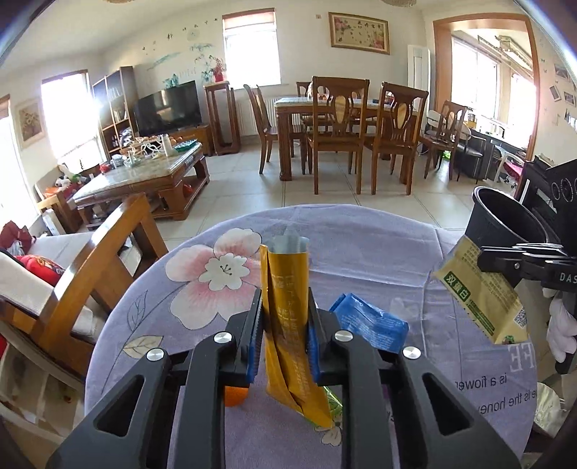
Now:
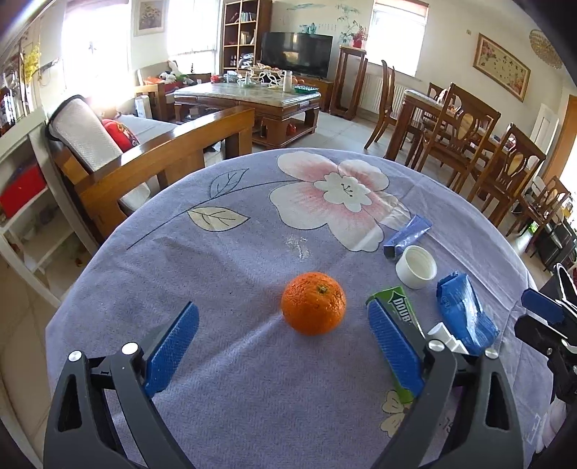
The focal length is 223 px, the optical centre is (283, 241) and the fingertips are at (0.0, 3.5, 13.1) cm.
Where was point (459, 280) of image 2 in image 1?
[344, 304]
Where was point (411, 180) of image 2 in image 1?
[283, 221]
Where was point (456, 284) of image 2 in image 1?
[342, 310]
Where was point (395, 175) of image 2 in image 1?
[266, 227]
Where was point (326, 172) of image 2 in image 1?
[205, 261]
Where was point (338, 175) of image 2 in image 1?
[215, 259]
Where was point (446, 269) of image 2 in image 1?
[337, 294]
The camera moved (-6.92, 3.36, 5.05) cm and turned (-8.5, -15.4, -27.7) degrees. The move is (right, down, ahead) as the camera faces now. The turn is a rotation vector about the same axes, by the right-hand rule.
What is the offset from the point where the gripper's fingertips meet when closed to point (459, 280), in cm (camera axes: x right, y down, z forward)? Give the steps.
In image 1: (344, 304)
Lens distortion: too large to triangulate
Depth by eye ≈ 14.4 cm
Right of the camera ≈ 15.0 cm
Down from the camera ≈ 3.3 cm
Offset = (right, down, depth) - fingertips = (15.0, 3.3, 14.4) - (0.0, 3.5, 13.1) = (15.0, -0.2, 1.3) cm
Would closing now pinch that exact spot? no
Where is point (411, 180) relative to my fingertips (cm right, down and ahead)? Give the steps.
In image 1: (283, 221)
Lens distortion: too large to triangulate
Depth by eye ≈ 26.9 cm
Right of the camera ≈ 18.1 cm
Down from the camera ≈ -8.6 cm
Offset = (right, down, depth) - fingertips = (18.1, -8.6, 26.9) - (0.0, 3.5, 13.1) = (18.1, -12.1, 13.8) cm
Would closing now pinch that exact spot? no
